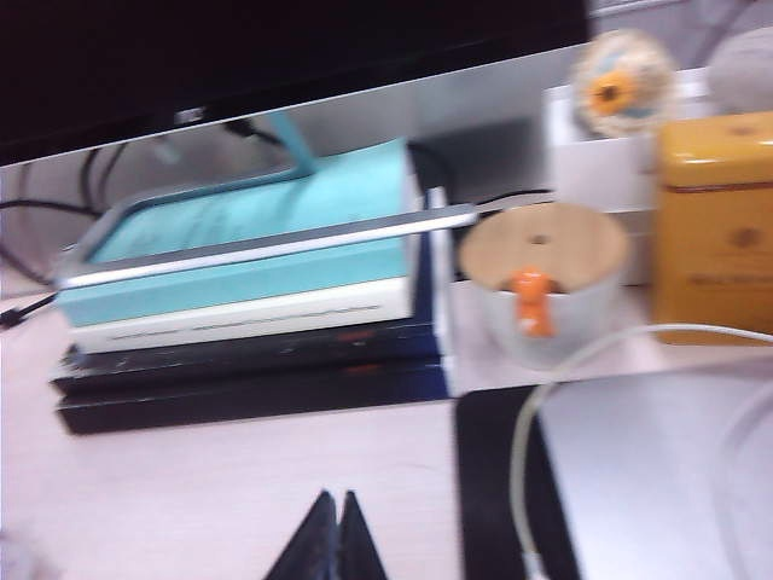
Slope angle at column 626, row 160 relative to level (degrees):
89
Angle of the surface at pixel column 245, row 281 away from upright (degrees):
4
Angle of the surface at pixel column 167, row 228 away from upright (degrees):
89
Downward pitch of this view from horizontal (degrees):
35
